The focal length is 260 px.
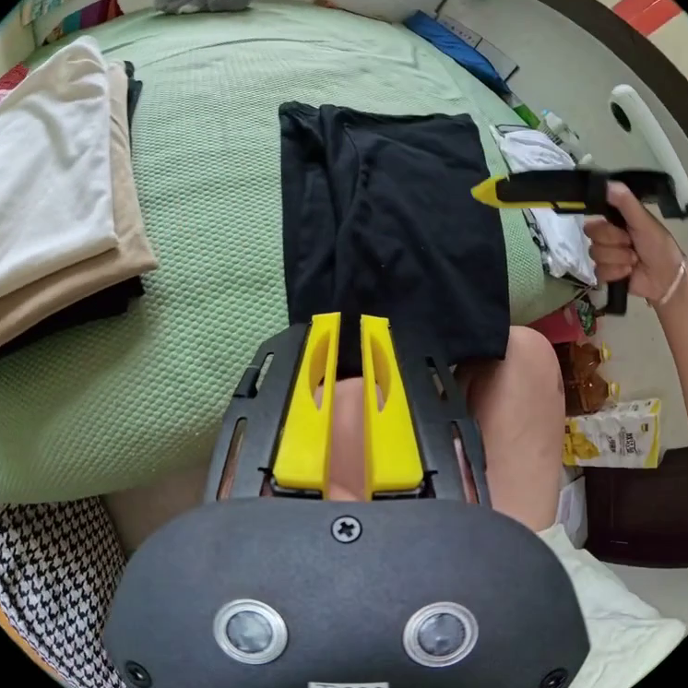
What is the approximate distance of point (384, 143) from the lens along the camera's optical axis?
34.8cm

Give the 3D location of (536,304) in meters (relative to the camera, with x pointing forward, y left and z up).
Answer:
(0.498, -0.449, 0.088)

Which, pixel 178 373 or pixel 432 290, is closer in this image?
pixel 178 373

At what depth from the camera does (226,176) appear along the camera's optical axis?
277mm

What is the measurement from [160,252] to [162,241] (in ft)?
0.049

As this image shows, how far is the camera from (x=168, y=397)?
0.766 ft

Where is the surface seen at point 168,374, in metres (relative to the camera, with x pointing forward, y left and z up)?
(0.235, 0.185, -0.034)

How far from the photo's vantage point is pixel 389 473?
0.066 m

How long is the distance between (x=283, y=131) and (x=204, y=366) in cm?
36.5

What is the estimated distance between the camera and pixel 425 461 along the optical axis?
2.69 inches

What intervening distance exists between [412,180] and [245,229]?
266mm

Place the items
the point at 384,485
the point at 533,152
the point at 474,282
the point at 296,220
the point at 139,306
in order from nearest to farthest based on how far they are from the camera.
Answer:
the point at 384,485, the point at 139,306, the point at 296,220, the point at 474,282, the point at 533,152

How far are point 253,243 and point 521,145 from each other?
0.763m

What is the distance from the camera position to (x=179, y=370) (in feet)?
0.786

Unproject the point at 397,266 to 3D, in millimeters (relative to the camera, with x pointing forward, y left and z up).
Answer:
(313, -68, 97)

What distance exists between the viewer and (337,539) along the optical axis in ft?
0.155

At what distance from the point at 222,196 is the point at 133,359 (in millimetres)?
220

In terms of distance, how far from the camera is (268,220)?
0.950 ft

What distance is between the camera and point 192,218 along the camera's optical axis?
258 mm

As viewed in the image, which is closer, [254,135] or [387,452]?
[387,452]

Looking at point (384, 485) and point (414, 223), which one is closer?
point (384, 485)

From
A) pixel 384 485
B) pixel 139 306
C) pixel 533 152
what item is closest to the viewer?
pixel 384 485

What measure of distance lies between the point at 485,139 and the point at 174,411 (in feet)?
2.951
